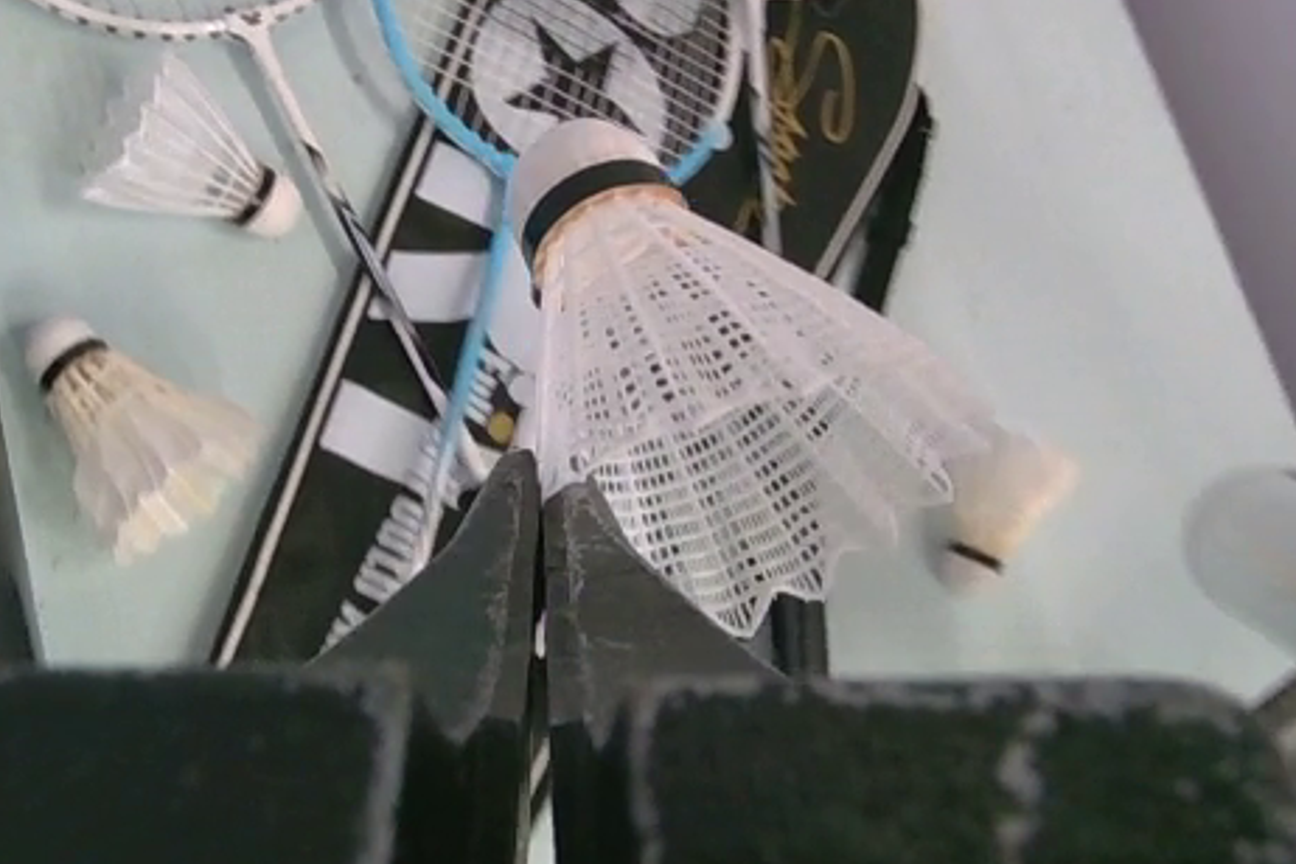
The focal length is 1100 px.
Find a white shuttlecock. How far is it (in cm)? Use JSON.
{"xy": [158, 447], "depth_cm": 34.9}
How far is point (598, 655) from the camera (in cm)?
8.0
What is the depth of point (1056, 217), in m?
0.667
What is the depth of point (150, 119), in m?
0.376
